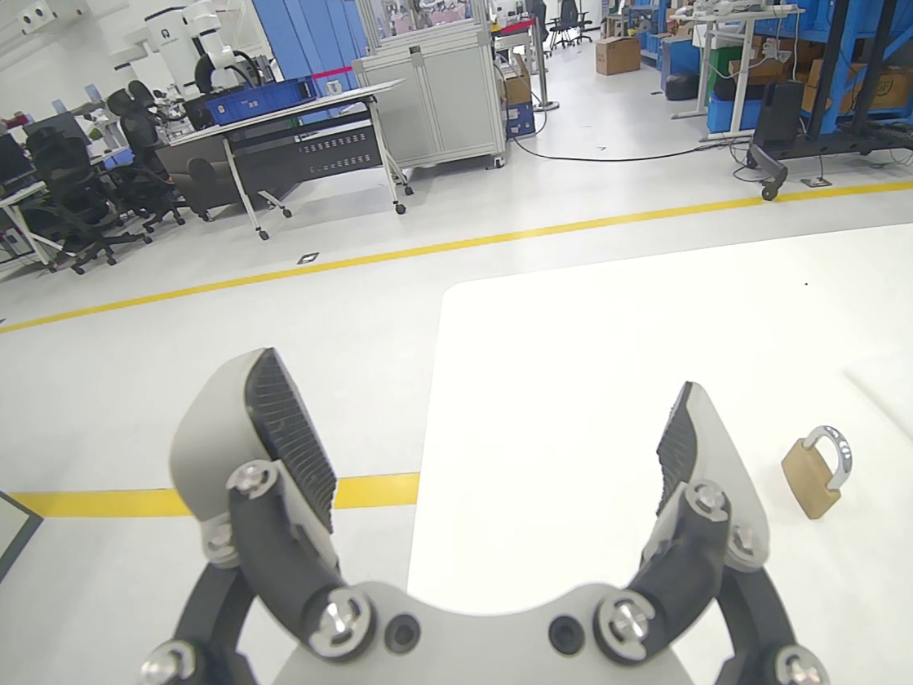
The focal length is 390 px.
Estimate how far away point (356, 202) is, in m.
3.138
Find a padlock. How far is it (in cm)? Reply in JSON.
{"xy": [815, 486], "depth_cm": 24.5}
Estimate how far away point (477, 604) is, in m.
0.256
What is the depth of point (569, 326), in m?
0.427
